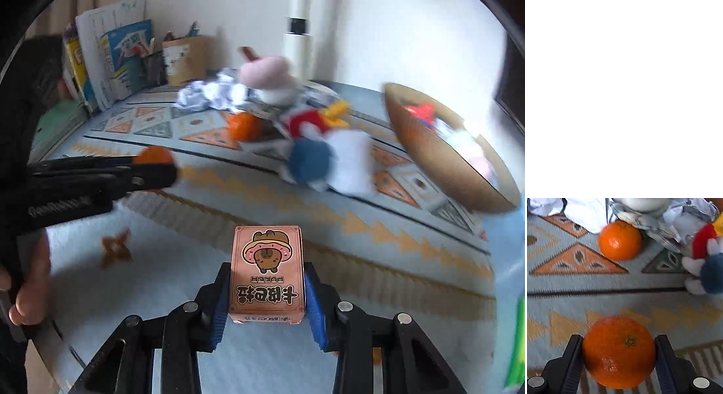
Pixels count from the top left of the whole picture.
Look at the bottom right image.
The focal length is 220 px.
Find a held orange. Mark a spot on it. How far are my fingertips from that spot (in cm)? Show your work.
Where the fingertips would meet: at (617, 341), depth ≈ 13.1 cm
Held orange: at (618, 352), depth ≈ 10.0 cm
Forward = object depth − fingertip depth = 10.0 − 13.1 = -3.1 cm
Right of the fingertips ≈ 0.1 cm
Down from the fingertips ≈ -0.3 cm
Total distance = √(forward² + right² + down²) = √((-3.1)² + 0.1² + (-0.3)²) = 3.1 cm
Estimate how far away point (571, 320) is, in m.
0.15
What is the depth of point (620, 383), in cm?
10.2
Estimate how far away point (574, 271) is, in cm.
18.2
